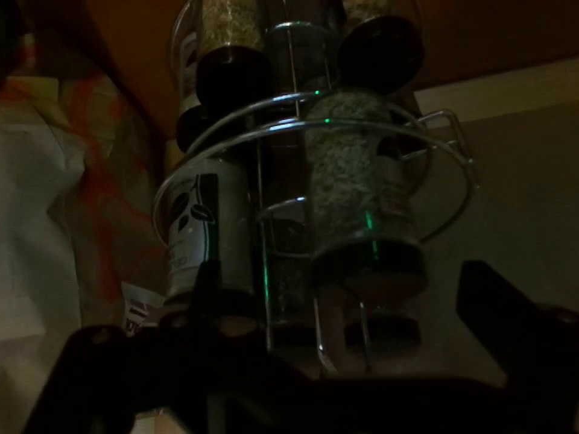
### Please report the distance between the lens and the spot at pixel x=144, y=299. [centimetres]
Roughly 29.4 centimetres.

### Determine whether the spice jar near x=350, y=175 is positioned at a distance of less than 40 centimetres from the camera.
Yes

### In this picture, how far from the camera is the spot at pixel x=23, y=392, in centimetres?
I'd estimate 21.1 centimetres.

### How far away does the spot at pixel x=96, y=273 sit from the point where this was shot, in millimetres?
The depth is 261 millimetres.

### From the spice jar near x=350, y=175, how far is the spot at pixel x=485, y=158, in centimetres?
roughly 22.0 centimetres

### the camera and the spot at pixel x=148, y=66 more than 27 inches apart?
No

